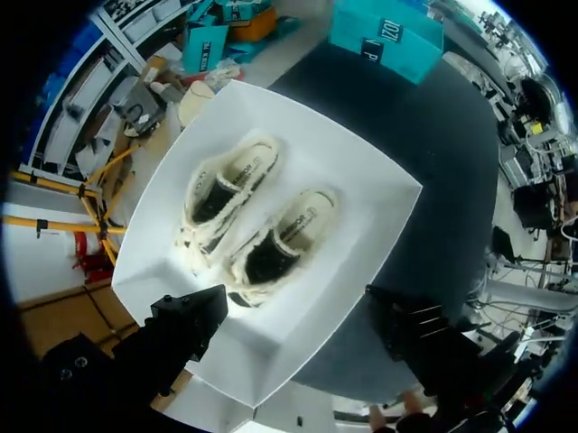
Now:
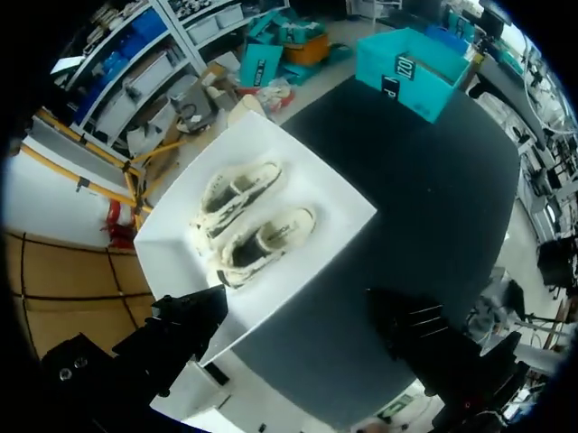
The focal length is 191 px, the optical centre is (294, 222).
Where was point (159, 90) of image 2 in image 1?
[100, 101]
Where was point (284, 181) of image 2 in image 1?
[282, 163]
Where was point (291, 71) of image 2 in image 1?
[238, 50]
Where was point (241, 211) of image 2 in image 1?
[239, 211]
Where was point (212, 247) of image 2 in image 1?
[210, 264]
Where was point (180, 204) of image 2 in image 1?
[155, 221]
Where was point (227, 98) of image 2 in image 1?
[173, 90]
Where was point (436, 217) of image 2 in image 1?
[441, 179]
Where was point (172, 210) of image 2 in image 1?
[147, 233]
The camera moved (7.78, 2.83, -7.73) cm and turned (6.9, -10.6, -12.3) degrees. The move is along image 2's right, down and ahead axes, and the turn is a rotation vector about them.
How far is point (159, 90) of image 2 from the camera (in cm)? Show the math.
In image 1: (100, 101)
Lens distortion: too large to triangulate
Depth by eye ≈ 125.6 cm
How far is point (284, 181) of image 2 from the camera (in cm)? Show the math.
In image 1: (282, 163)
Lens distortion: small
Corrected for the turn = (282, 163) rotated by (-6.9, 10.6, 12.3) degrees = (327, 189)
Parallax in x = 327 - 284 = 43 px
Pixels from centre = 327 - 294 = 33 px
Depth = (focal length · move right - pixels from centre · move ahead) / parallax = (191 · 7.78 - 33 · (-7.73)) / 43 = (1485.98 - (-255.09)) / 43 = 1741.07 / 43 = 40.5 cm
